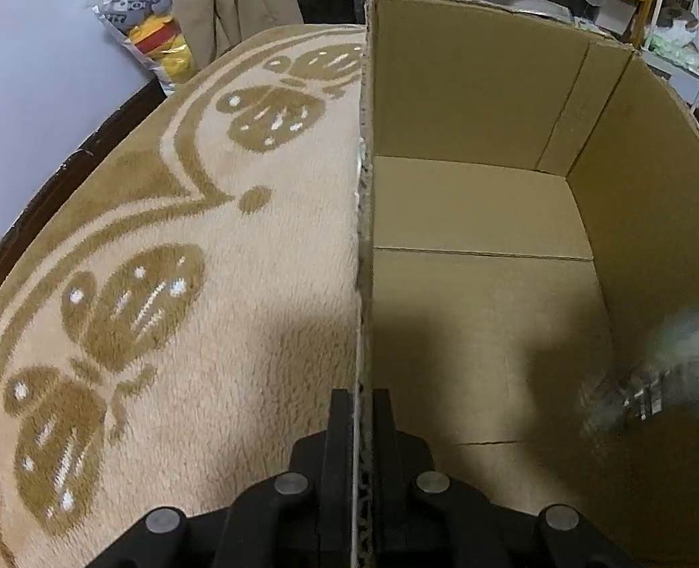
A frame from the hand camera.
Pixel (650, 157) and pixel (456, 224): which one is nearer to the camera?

pixel (650, 157)

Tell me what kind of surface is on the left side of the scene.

It is a soft, fuzzy tan fabric with a brown butterfly-like pattern.

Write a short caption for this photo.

A gripper at the wall of an open box beside a plush patterned cloth.

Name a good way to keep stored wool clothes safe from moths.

Wash them first, then keep them in a sealed bag or container.

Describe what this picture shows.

A black gripper straddles the edge of an open cardboard box, with a blurry, clear, shiny object at the right and a fuzzy tan and brown patterned cloth on the left.

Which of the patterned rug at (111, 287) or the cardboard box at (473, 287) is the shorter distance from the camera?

the cardboard box

